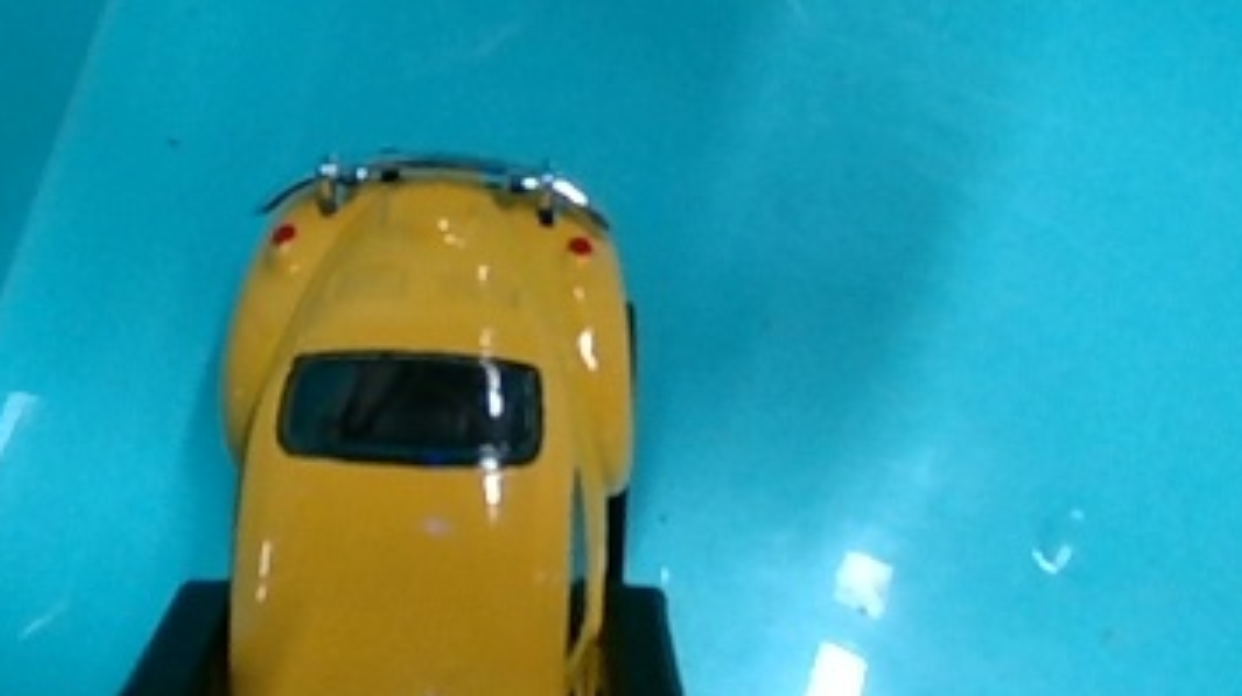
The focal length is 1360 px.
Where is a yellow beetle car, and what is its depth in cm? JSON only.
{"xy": [425, 375], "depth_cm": 14.2}
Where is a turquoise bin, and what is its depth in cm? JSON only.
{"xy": [1187, 148], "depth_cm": 18.1}
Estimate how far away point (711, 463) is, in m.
0.187
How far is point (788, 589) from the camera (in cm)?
18.7
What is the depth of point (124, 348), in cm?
19.5
